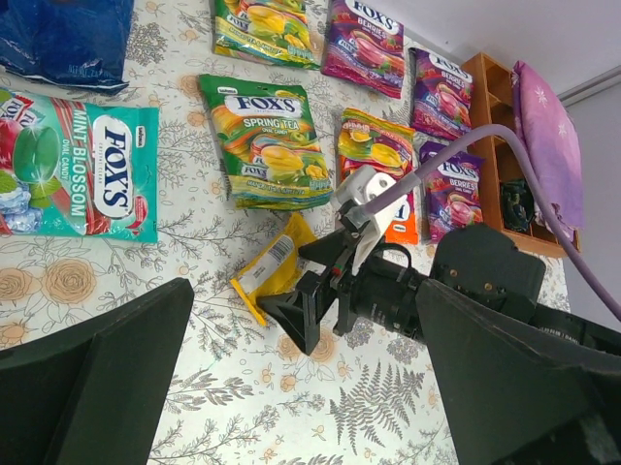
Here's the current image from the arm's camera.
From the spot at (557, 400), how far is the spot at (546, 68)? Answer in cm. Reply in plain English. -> approx 95.2 centimeters
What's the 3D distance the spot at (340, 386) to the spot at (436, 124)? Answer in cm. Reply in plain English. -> I get 43.4 centimeters.
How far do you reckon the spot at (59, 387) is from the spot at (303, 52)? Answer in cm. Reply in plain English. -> roughly 49.9 centimeters
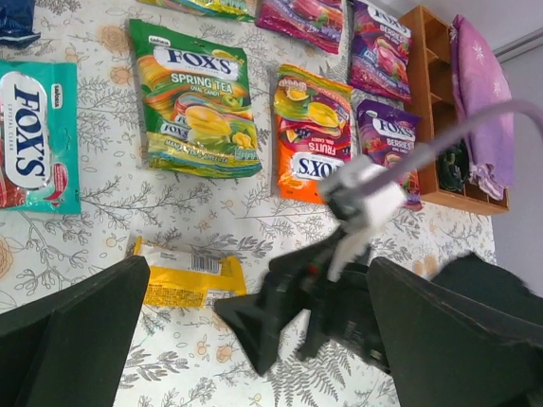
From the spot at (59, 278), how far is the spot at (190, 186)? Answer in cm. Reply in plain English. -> approx 15.2 centimeters
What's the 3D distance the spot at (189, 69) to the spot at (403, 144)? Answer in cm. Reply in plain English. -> I get 35.9 centimeters.
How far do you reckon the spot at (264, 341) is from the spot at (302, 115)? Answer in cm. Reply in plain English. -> roughly 30.9 centimeters
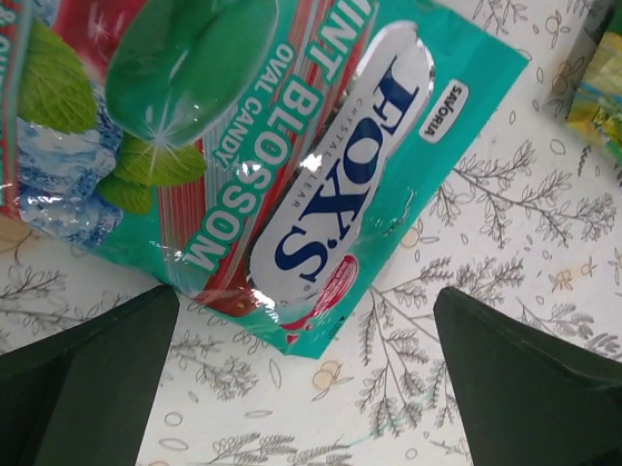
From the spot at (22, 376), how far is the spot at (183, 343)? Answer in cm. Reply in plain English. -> approx 8.4 centimeters
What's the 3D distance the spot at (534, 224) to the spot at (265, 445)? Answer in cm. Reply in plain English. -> I get 15.5 centimeters.
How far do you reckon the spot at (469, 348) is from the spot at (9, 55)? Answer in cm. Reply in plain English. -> roughly 14.0 centimeters
